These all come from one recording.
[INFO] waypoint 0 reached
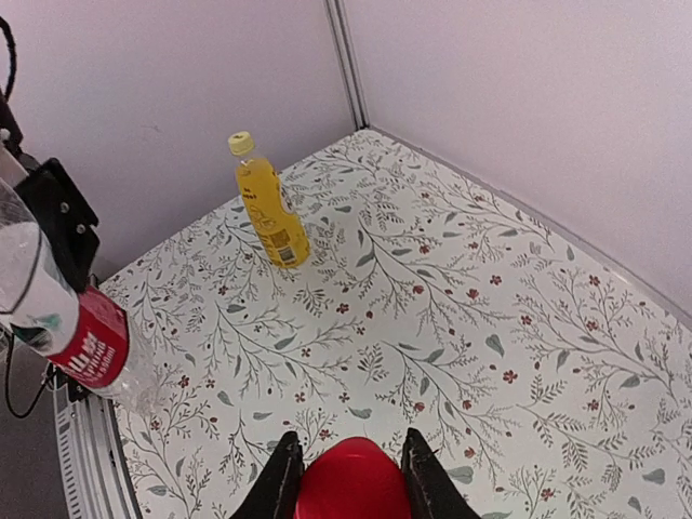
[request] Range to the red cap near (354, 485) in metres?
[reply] roughly 0.082 meters
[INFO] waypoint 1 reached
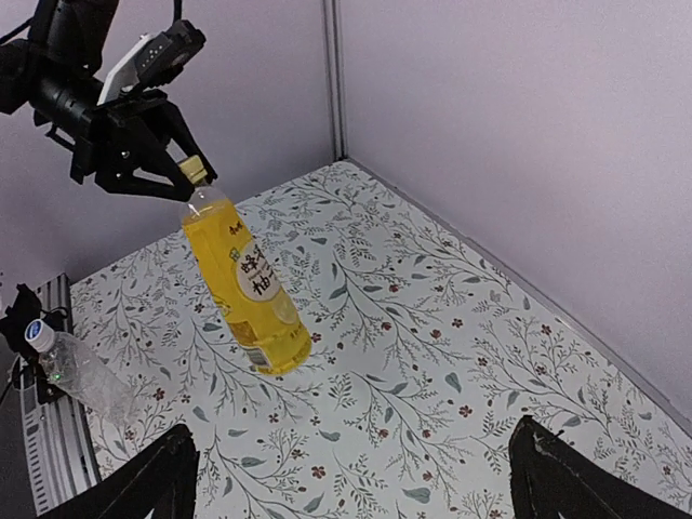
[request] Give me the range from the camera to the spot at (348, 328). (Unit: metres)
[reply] roughly 0.537 meters
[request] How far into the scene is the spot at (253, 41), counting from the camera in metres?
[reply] roughly 0.636 meters
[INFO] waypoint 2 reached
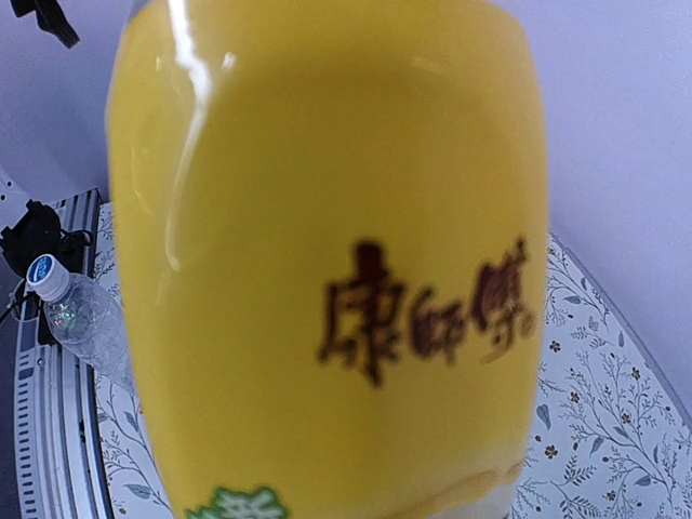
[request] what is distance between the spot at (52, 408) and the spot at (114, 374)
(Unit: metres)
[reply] roughly 0.154 meters
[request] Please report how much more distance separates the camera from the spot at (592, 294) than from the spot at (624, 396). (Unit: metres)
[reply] roughly 0.105 meters
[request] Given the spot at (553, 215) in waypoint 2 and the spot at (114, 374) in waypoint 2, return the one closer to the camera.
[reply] the spot at (114, 374) in waypoint 2
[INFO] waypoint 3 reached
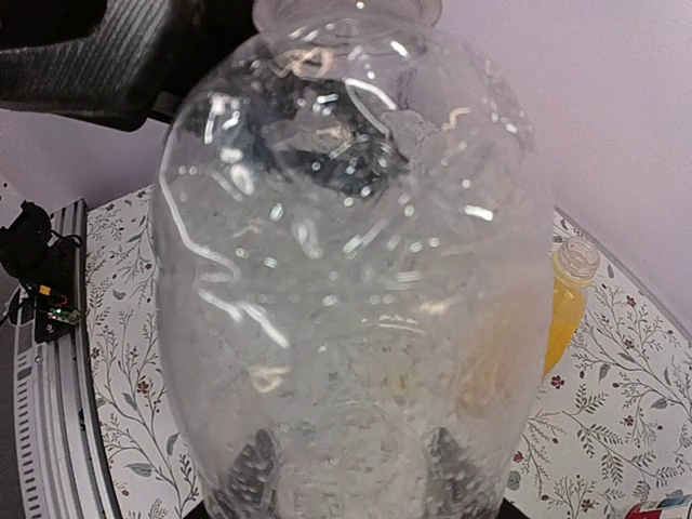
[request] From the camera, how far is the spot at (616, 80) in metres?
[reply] roughly 0.369 meters
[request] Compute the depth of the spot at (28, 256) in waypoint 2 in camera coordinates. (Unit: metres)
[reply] roughly 0.330 meters
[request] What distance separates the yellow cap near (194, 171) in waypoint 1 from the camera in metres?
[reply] roughly 0.264 meters
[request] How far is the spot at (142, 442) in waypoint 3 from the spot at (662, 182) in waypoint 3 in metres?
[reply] roughly 0.708 meters
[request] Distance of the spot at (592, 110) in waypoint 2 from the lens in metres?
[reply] roughly 0.431 meters
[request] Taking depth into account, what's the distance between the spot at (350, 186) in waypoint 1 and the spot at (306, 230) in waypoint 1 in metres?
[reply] roughly 0.167 meters
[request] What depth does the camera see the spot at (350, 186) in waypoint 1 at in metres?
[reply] roughly 0.799 meters
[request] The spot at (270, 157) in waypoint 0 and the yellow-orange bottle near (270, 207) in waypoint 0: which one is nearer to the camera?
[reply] the yellow-orange bottle near (270, 207) in waypoint 0
